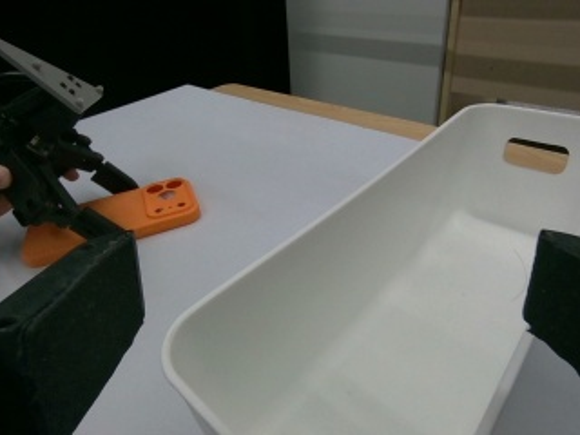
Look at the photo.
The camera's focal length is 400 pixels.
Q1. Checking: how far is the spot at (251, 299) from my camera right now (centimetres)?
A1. Roughly 16.5 centimetres.

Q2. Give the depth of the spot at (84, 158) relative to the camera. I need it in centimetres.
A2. 36.8 centimetres, roughly.

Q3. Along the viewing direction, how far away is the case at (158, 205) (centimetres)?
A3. About 36.5 centimetres from the camera.

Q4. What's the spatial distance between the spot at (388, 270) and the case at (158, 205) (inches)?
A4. roughly 8.6 inches

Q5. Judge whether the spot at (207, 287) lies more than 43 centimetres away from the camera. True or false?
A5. false

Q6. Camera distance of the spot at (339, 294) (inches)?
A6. I'd estimate 8.7 inches.

